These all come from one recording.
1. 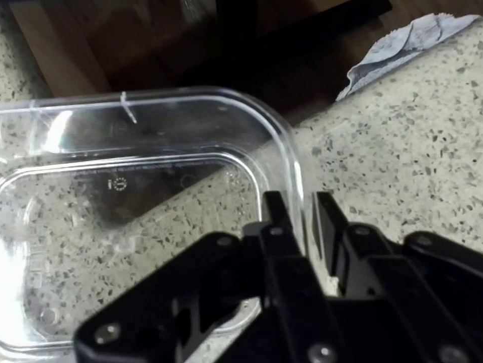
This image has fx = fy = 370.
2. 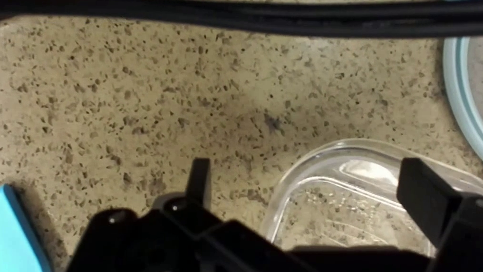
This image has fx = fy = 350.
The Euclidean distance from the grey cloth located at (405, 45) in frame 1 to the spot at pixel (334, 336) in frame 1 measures 32 centimeters.
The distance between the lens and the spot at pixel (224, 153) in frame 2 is 22 centimeters.
